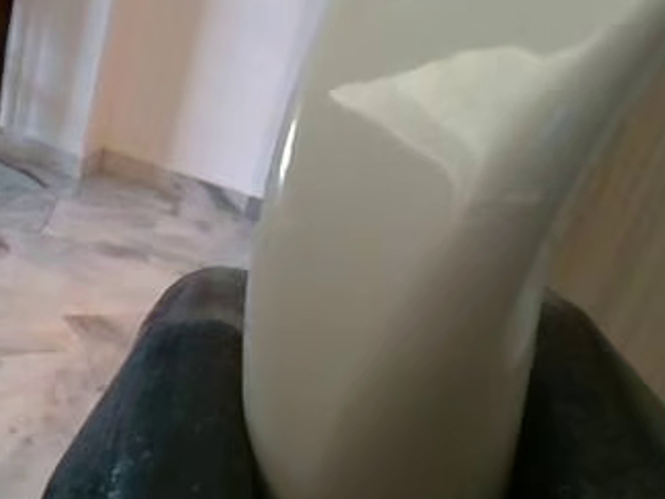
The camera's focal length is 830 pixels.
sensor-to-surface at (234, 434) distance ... 6 cm
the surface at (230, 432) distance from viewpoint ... 6 cm
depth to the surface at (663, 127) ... 67 cm
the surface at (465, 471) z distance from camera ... 6 cm
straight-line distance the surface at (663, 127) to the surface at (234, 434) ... 67 cm
